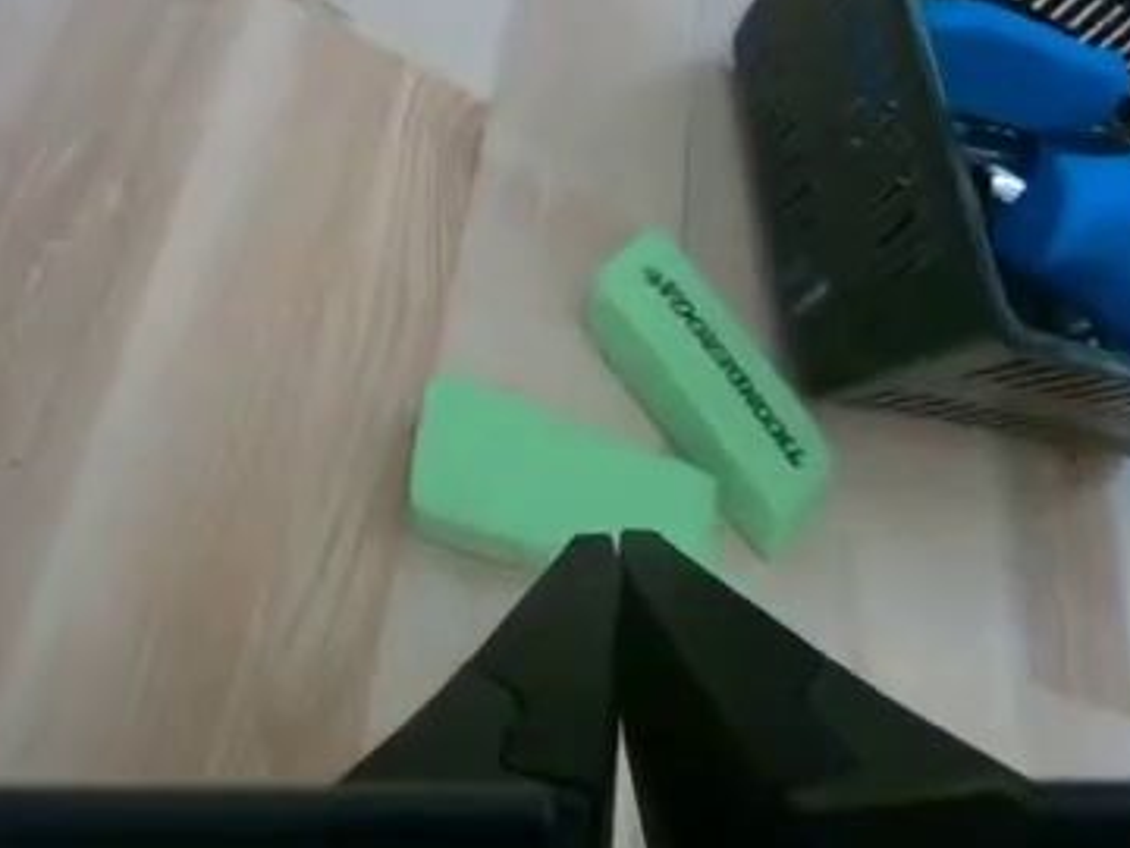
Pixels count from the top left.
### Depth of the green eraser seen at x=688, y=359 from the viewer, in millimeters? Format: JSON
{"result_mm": 175}

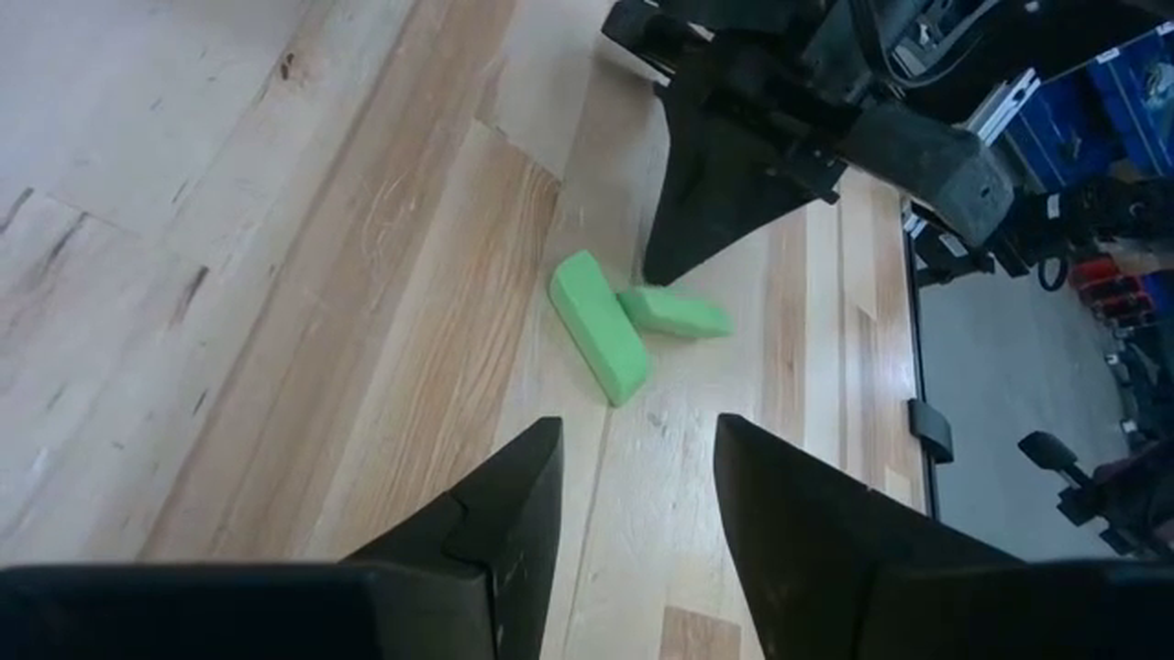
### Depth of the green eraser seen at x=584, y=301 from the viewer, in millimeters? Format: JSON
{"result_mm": 223}

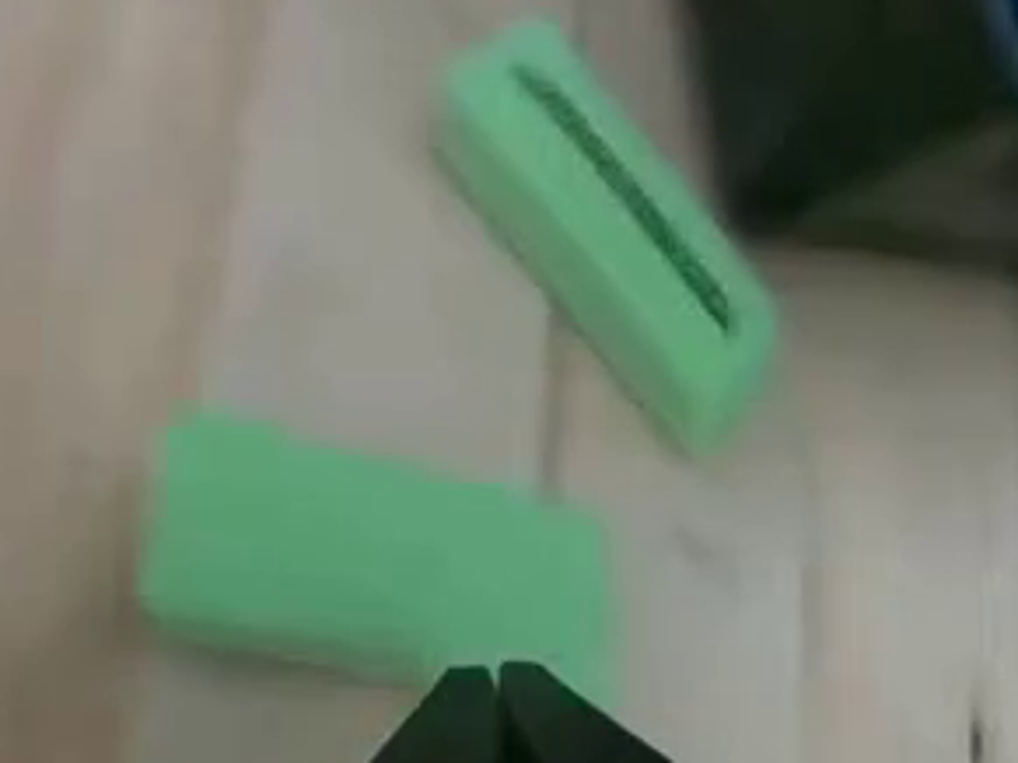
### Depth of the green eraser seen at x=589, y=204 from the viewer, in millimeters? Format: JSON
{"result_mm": 143}

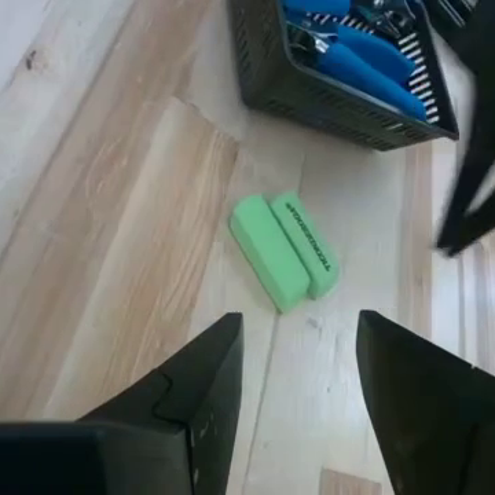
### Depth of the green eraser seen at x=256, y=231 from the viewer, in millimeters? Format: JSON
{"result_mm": 221}

